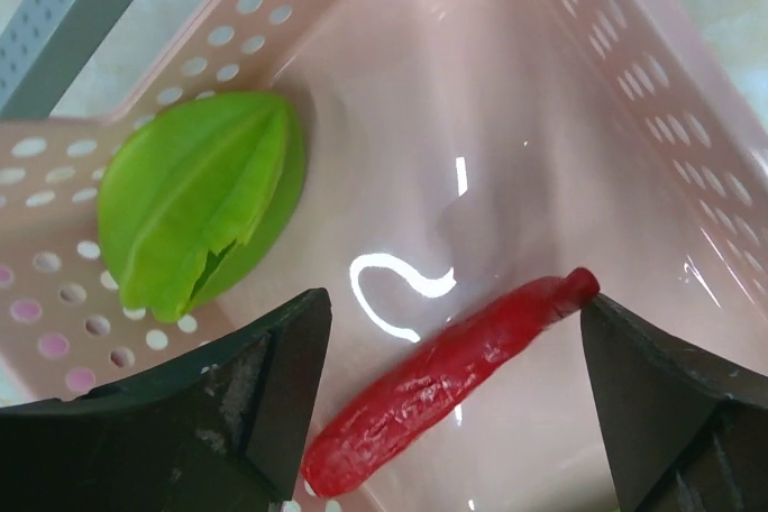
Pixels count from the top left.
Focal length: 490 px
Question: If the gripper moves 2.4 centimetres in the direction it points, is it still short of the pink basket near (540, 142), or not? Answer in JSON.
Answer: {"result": true}

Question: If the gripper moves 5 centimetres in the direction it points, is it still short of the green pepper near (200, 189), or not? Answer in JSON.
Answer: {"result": false}

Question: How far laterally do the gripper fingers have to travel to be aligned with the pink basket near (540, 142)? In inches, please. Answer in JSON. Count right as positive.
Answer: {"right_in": 1.3}

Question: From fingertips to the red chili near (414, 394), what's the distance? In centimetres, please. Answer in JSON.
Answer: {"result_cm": 5.4}

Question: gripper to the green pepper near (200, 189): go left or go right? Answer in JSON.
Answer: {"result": "left"}

